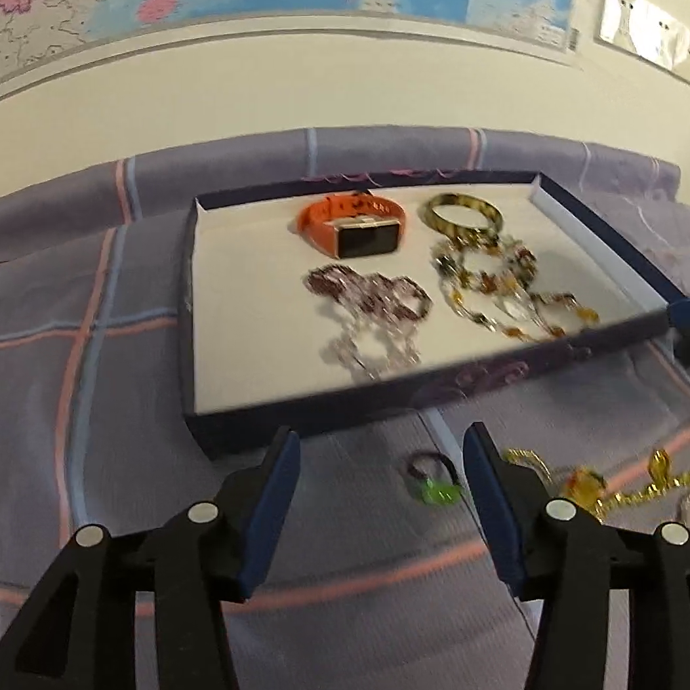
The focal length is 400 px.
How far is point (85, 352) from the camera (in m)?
0.176
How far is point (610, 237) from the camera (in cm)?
27.2
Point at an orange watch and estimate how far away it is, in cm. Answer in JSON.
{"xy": [356, 223], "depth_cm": 23.9}
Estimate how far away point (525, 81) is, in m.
0.355
